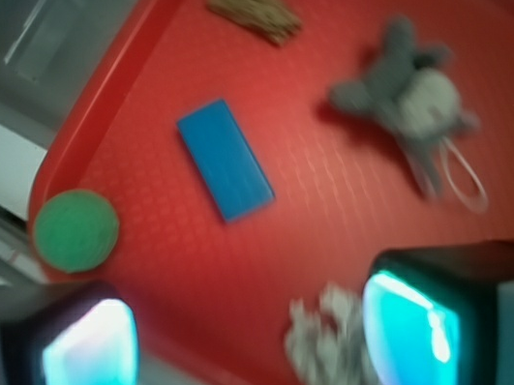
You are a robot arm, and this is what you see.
Is the green ball broader than 8 cm? Write 1 for yes and 0 for no.
=> 0
Which direction, right or left, gets the green ball over to the blue block at pixel <239, 186>?
=> right
Is the gripper opening of 1 cm too narrow to fit around the blue block at pixel <239, 186>? Write 1 for yes and 0 for no.
=> 1
